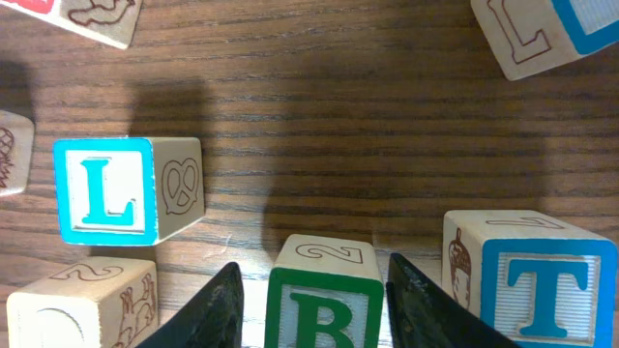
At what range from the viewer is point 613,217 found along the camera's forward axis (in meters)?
0.099

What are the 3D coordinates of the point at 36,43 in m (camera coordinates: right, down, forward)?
(-0.101, -0.049, 0.116)

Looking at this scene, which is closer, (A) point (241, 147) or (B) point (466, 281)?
(B) point (466, 281)

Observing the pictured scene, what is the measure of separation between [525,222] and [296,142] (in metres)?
0.072

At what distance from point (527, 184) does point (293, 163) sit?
0.077m

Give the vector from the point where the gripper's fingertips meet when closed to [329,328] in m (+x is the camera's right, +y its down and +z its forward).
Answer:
(0.006, 0.005, -0.015)

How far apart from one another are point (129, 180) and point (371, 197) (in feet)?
0.243

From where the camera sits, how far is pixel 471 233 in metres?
0.083

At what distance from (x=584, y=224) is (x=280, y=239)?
0.100 meters

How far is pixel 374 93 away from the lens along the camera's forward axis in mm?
104

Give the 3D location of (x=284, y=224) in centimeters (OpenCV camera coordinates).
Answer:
(-0.8, 1.8, 11.2)

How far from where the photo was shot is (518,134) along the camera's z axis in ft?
0.327

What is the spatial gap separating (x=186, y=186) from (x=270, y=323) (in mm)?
50

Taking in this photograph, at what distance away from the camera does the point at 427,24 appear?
10.0 cm

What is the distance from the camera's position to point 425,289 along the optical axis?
0.071 meters

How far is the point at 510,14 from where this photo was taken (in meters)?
0.083

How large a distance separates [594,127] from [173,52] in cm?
14.0

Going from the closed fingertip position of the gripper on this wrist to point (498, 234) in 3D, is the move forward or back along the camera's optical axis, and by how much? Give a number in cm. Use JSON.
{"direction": "back", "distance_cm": 1.7}

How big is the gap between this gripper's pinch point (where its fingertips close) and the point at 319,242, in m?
0.016

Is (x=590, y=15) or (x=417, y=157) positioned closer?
(x=590, y=15)

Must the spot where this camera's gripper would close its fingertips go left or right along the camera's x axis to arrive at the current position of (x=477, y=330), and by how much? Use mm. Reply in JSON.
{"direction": "right", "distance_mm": 31}

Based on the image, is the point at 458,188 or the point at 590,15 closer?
the point at 590,15

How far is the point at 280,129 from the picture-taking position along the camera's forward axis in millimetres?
109

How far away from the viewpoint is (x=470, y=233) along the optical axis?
0.273 ft

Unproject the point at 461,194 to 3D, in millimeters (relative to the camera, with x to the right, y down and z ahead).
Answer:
(51, 7, 104)
